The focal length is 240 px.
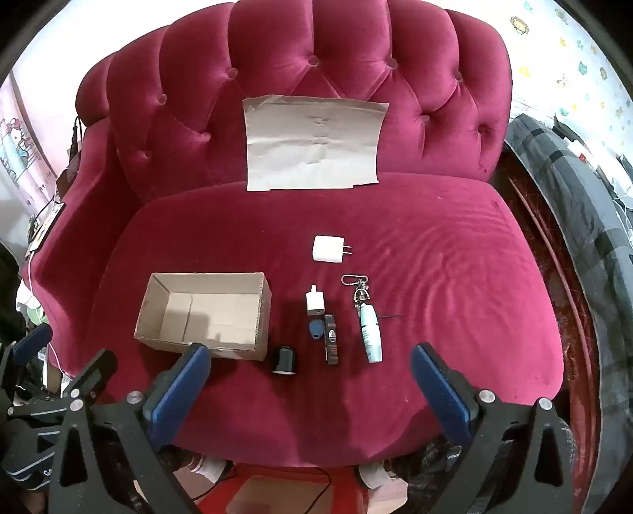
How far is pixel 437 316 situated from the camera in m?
0.373

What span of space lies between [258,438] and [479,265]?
1.671ft

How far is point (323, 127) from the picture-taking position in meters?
0.471

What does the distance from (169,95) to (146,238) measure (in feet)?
1.204

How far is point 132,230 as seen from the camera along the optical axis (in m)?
0.516

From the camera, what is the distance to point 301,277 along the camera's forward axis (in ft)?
1.385

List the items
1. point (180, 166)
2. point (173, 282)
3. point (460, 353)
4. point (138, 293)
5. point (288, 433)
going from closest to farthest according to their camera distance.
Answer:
point (288, 433) < point (460, 353) < point (173, 282) < point (138, 293) < point (180, 166)

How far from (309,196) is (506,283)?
1.549ft

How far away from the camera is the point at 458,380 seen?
7.5 centimetres

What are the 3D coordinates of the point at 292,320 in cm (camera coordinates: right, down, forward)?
(-3.3, 7.6, 38.4)

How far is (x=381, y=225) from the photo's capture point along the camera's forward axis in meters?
0.467

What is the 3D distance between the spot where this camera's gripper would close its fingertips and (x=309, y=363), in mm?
242

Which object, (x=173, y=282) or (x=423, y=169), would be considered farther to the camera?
(x=423, y=169)

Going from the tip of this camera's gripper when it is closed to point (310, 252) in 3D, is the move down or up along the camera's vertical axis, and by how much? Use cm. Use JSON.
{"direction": "up", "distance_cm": 7.5}

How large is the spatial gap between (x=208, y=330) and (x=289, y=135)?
442 mm

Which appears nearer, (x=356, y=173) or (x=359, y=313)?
(x=359, y=313)

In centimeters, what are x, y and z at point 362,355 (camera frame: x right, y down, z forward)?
(7.6, 12.5, 35.2)

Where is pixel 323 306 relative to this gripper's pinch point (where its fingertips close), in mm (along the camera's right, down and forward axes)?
(14, 14, 243)

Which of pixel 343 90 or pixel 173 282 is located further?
pixel 343 90

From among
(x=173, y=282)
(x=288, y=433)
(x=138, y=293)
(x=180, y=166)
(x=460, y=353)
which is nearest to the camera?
(x=288, y=433)

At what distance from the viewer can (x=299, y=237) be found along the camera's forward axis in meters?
0.464

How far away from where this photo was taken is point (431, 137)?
1.616ft

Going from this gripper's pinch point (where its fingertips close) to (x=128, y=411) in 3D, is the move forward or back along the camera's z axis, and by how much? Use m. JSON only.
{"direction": "back", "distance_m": 0.075}

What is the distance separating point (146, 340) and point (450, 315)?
504mm

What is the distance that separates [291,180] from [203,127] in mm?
262

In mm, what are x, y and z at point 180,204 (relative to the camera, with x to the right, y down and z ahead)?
(-346, -180, 548)

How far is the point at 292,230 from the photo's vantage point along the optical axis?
474mm
